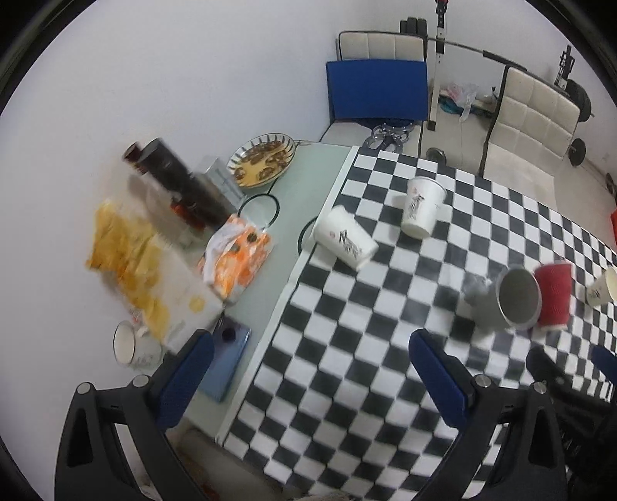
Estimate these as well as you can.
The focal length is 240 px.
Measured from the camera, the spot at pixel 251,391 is 0.355 m away.
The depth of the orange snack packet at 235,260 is 0.394 m.
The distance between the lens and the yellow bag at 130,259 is 0.283 m.
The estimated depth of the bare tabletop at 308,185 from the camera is 0.490 m.
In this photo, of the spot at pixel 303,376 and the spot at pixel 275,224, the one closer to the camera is the spot at pixel 303,376.
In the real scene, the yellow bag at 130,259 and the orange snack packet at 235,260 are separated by 0.180 m, point to point.
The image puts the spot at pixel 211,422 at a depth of 0.344 m.
